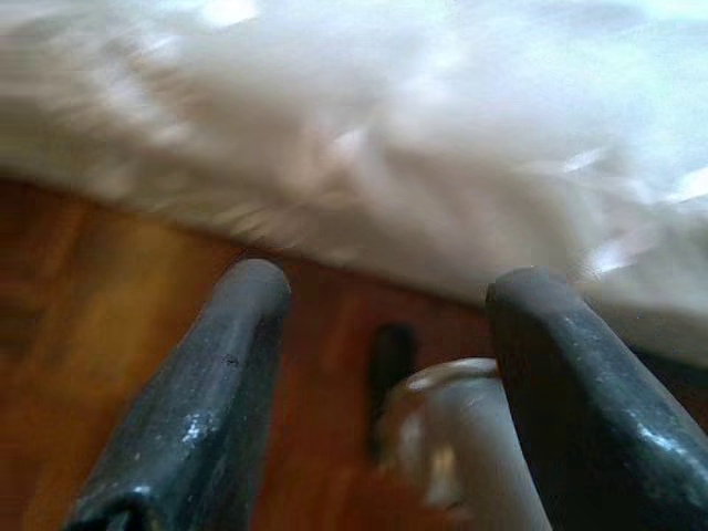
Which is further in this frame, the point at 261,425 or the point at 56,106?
the point at 56,106

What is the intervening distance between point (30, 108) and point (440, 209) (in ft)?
0.851

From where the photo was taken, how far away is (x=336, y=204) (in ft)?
0.899

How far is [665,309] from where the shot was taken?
0.273 m

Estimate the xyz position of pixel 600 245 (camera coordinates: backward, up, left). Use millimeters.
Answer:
(-262, 11, -145)

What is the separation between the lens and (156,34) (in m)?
0.261

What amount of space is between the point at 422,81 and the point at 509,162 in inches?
2.73

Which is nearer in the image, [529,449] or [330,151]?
[529,449]

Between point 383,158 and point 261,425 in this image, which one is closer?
point 261,425

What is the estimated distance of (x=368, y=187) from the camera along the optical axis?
0.879 feet

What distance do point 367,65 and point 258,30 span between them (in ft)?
0.223

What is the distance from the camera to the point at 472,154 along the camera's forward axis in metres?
0.258

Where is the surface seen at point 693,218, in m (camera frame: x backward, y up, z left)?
(-0.254, 0.026, -0.195)

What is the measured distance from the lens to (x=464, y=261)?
279 millimetres

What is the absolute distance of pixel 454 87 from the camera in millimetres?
257

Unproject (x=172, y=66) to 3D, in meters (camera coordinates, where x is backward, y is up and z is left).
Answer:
(-0.260, 0.117, 0.110)

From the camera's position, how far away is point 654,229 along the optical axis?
257mm

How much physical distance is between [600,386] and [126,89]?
0.956 ft

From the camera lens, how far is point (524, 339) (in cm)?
8.4

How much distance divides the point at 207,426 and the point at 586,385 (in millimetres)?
53

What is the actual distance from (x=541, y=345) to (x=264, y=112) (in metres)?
0.228
